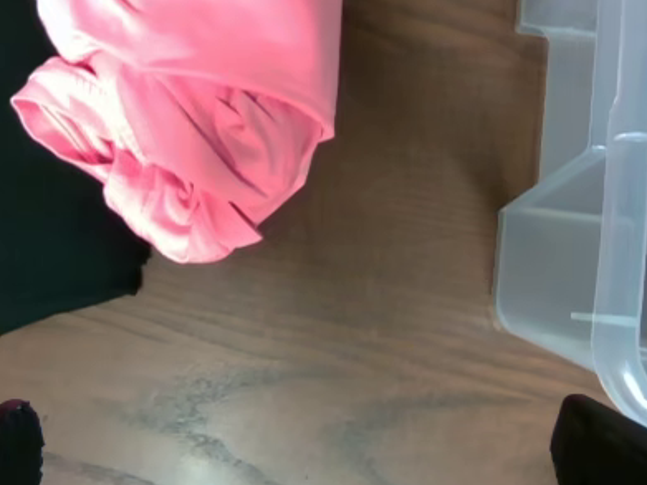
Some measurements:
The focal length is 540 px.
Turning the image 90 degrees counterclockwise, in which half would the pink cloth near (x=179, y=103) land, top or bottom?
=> bottom
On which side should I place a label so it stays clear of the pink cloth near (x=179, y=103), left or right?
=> right
